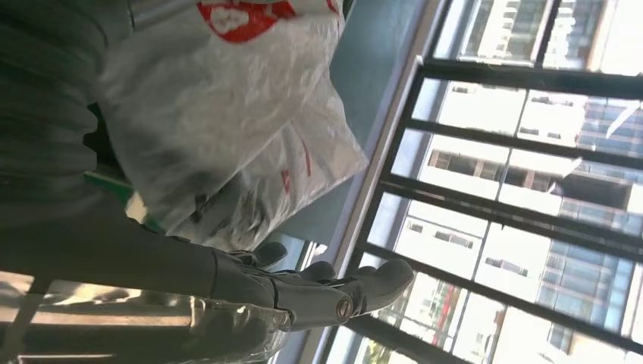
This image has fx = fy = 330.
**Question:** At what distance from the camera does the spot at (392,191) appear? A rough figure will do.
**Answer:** 232 cm

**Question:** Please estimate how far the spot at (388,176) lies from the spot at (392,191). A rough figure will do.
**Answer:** 11 cm

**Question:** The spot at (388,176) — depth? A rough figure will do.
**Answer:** 233 cm

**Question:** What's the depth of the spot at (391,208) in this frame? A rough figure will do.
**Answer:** 232 cm

